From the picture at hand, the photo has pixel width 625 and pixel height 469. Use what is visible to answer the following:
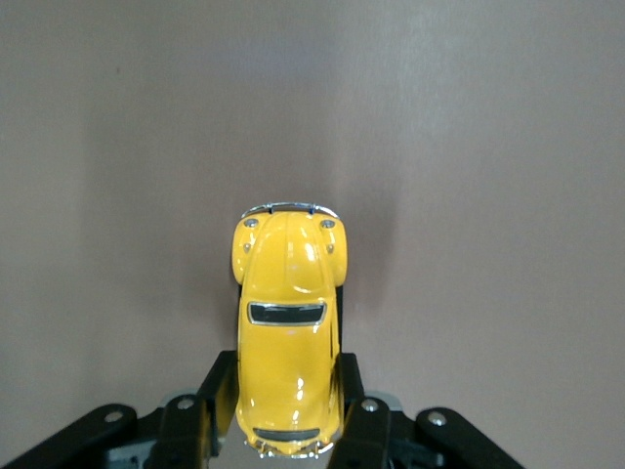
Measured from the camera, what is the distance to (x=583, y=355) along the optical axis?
0.583 feet

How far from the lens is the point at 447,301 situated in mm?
175

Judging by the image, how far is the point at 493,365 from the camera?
177 millimetres

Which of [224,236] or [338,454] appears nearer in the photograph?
[338,454]

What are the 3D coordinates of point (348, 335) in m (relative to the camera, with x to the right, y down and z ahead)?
(0.015, 0.046, 0.175)

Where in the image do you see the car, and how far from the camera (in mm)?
[288, 333], 139 mm

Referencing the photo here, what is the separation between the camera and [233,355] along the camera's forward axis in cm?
15.2

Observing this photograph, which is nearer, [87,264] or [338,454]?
[338,454]

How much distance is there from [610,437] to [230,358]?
18.5 cm

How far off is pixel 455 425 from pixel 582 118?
148 mm

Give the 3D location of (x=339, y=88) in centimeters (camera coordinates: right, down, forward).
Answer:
(1.1, -6.5, 16.6)

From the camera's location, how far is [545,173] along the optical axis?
0.170 m

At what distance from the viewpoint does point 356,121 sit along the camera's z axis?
16.8 cm

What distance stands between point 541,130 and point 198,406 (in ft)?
0.586

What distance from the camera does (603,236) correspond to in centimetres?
17.3

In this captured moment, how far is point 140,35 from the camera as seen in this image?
0.164 metres

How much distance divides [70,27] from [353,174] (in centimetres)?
13.9
